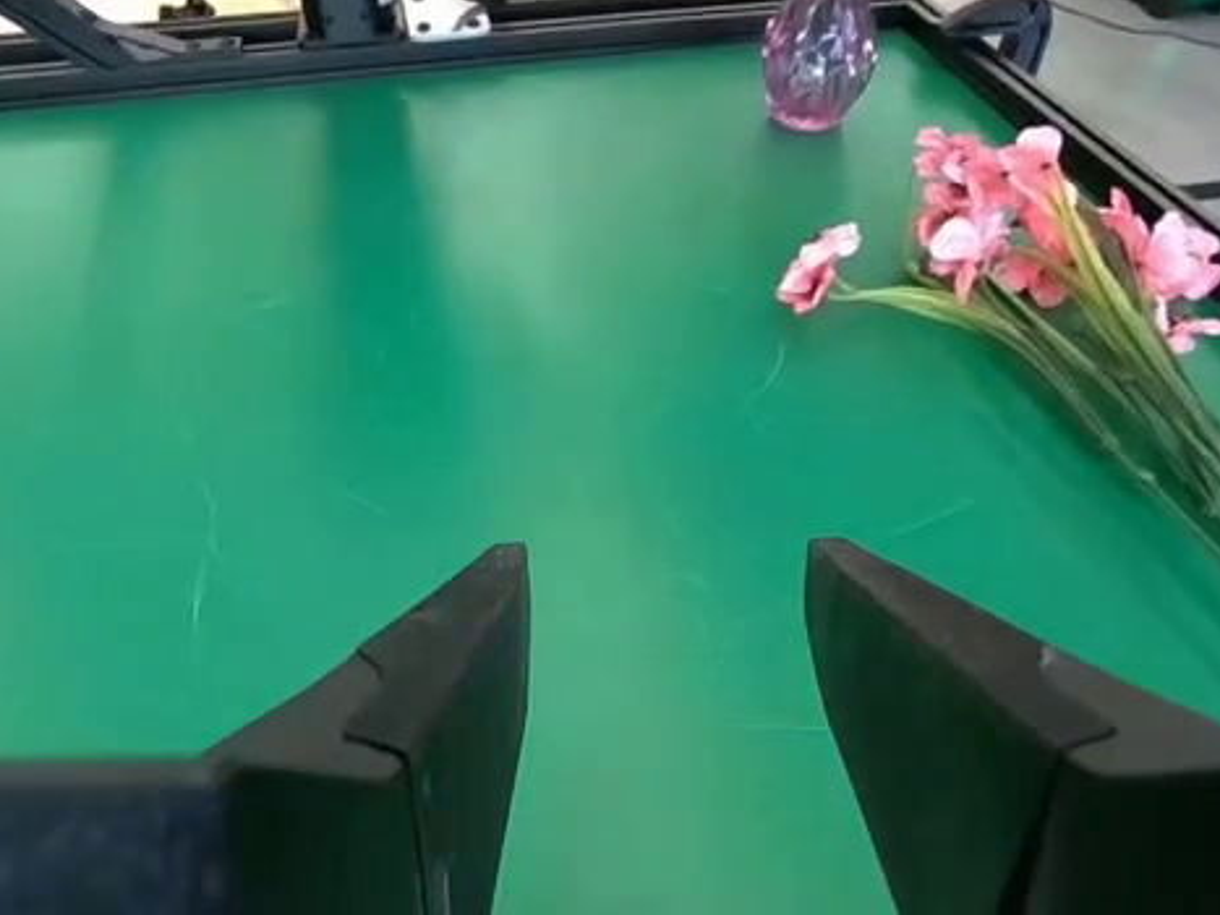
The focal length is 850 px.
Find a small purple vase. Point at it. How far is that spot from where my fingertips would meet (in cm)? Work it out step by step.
Where the fingertips would meet: pixel (656, 582), depth ≈ 10.9 cm
Small purple vase: pixel (818, 37), depth ≈ 44.1 cm
Ahead = object depth - fingertip depth = 44.1 - 10.9 = 33.2 cm
Right of the fingertips ≈ 11.7 cm
Down from the fingertips ≈ -22.8 cm
Straight-line distance = sqrt(ahead^2 + right^2 + down^2) = sqrt(33.2^2 + 11.7^2 + (-22.8)^2) = 41.9 cm
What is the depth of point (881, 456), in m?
0.310
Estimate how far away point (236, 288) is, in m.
0.380
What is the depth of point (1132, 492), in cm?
29.6
